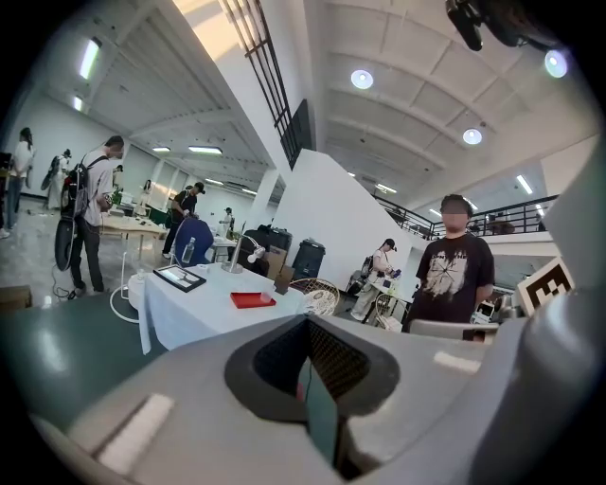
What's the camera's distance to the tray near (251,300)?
2.0 feet.
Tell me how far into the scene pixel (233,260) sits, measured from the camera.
2.9 feet.
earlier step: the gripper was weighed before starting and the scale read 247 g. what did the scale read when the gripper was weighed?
247 g
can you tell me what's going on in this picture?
it's a fisheye view past a gripper into a big indoor hall, with several people standing around tables and a cloth-covered table in the middle.
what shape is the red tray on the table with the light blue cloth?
the red tray is roughly rectangular.
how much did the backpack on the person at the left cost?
can't tell from the photo
